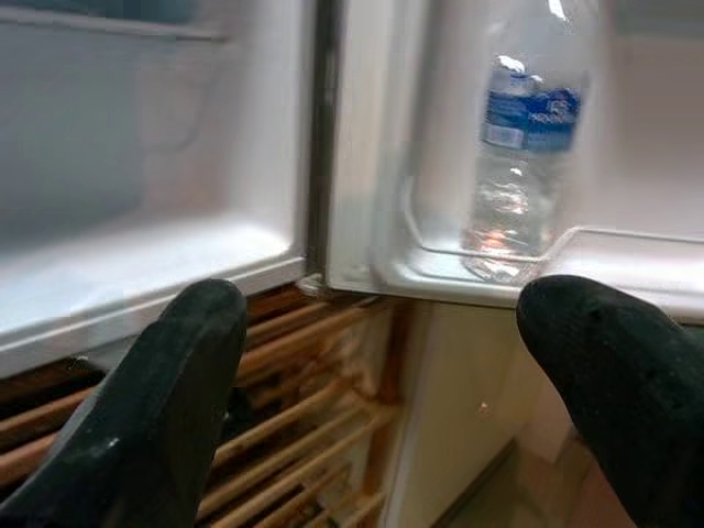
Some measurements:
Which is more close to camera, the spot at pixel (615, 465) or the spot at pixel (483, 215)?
The spot at pixel (615, 465).

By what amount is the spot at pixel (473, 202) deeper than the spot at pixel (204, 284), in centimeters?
19.3 centimetres.

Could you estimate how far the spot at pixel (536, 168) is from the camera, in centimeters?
25.4 centimetres.

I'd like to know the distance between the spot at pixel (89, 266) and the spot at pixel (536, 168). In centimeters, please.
35.0 centimetres.

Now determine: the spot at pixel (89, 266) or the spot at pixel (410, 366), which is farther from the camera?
The spot at pixel (410, 366).

